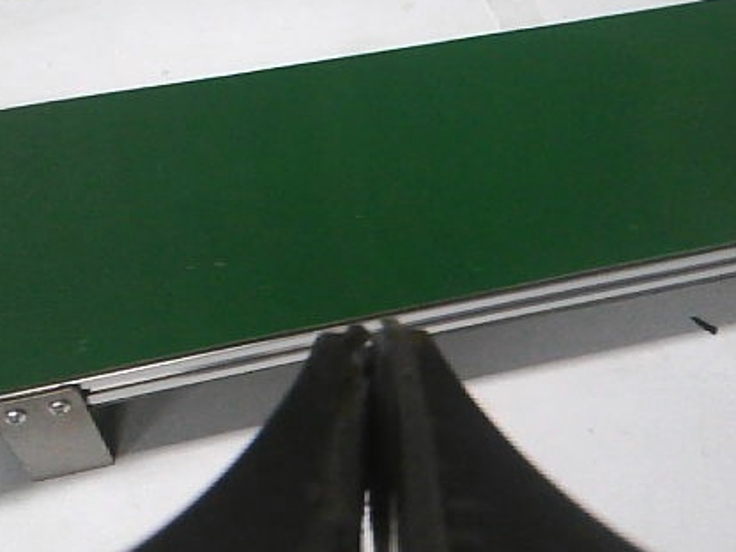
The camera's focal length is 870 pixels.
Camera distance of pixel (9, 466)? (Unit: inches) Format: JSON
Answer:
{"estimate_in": 15.1}
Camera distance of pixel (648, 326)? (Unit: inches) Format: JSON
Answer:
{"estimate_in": 16.7}
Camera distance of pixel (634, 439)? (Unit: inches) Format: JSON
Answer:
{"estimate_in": 15.5}
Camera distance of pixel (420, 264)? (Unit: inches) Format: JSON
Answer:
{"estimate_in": 14.0}
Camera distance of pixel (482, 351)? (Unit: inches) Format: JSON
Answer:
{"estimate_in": 16.4}
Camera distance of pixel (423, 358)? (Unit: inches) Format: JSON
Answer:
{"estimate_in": 4.2}
